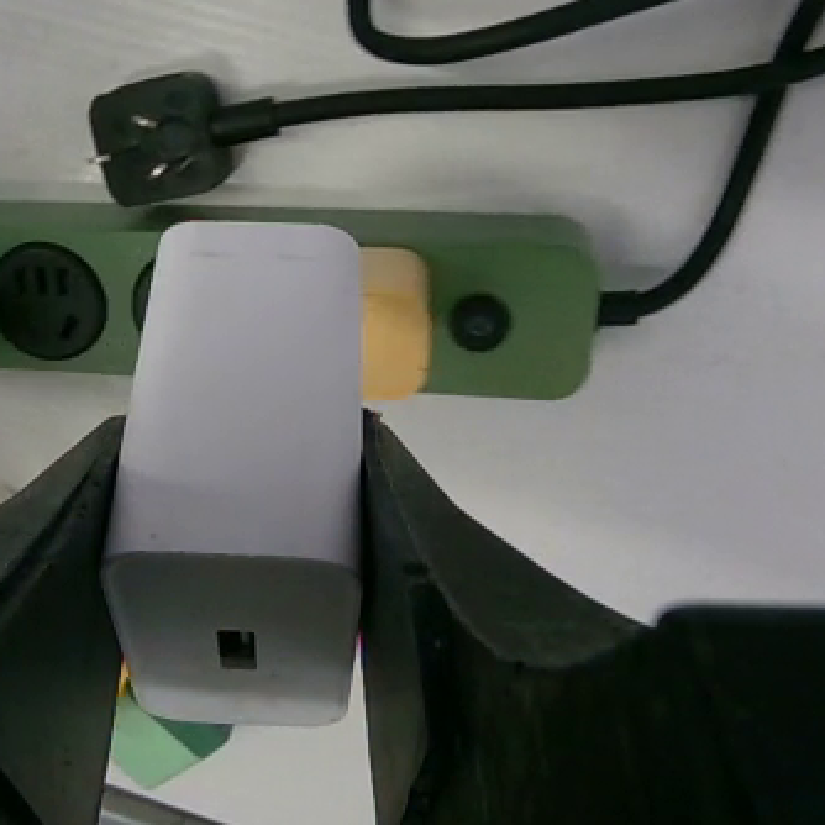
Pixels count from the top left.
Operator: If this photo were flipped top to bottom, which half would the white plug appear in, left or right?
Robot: left
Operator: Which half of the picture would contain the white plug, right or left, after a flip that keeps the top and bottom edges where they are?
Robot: right
